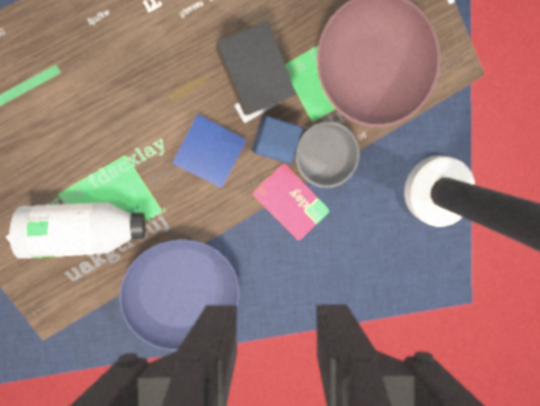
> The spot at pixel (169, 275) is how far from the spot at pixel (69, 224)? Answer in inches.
5 inches
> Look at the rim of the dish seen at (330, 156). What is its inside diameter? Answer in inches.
3 inches
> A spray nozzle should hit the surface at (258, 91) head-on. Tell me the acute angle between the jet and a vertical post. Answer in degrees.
0 deg
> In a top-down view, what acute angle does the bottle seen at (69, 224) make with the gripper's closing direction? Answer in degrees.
1 deg
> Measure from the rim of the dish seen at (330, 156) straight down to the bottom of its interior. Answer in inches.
1 inch
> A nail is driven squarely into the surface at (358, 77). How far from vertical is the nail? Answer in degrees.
0 deg
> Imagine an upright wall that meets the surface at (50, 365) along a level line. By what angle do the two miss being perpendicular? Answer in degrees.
0 deg
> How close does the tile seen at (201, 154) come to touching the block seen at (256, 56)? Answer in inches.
1 inch
